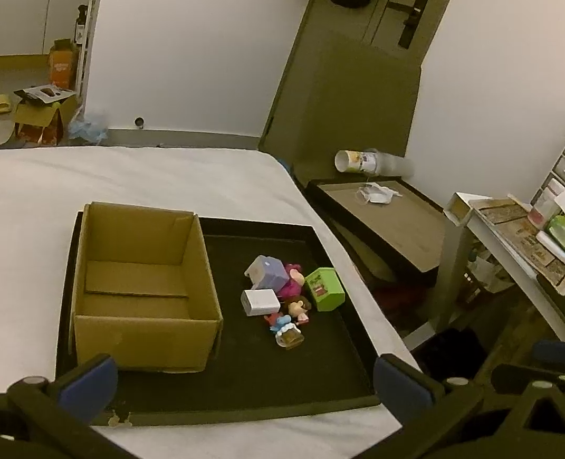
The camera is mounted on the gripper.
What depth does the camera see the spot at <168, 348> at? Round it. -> 0.38 meters
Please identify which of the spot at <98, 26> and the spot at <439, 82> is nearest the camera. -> the spot at <439, 82>
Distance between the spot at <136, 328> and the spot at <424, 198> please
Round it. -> 0.97 meters
